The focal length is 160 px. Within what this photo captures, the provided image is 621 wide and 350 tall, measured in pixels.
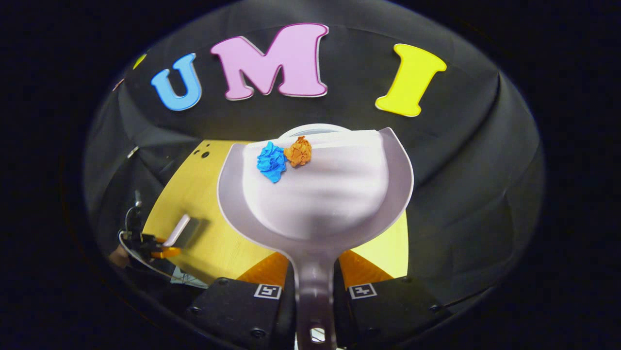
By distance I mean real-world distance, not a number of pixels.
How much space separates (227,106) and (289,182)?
0.53 meters

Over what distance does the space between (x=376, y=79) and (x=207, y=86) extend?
0.57m

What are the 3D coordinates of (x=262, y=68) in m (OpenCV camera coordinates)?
(-0.145, -0.371, 0.333)

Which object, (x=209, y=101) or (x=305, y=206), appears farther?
(x=209, y=101)

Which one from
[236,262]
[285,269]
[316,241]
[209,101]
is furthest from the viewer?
[209,101]

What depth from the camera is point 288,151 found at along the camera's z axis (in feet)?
0.59

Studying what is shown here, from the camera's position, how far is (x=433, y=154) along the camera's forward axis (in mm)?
459

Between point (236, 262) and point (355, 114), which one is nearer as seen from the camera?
point (236, 262)

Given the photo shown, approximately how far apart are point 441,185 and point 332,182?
1.449 ft

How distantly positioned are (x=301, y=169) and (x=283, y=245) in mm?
97

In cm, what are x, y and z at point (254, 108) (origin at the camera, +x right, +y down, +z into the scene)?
(-20.8, -29.0, 48.8)

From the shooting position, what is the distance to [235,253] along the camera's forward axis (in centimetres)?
34.4

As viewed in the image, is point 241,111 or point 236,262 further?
point 241,111

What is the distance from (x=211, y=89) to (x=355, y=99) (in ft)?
1.68

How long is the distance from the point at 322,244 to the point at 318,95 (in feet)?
1.51

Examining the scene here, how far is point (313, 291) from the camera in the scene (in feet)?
0.24

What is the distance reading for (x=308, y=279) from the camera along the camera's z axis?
0.09 meters

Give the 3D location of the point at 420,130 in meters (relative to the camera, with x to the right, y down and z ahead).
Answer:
(0.394, -0.200, 0.436)

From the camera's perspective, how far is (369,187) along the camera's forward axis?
6.23 inches

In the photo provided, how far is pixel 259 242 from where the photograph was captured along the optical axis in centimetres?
11.8

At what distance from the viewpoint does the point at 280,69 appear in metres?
0.34

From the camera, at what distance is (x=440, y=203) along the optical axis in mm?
338

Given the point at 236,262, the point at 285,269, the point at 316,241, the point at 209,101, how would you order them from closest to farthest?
the point at 285,269 → the point at 316,241 → the point at 236,262 → the point at 209,101
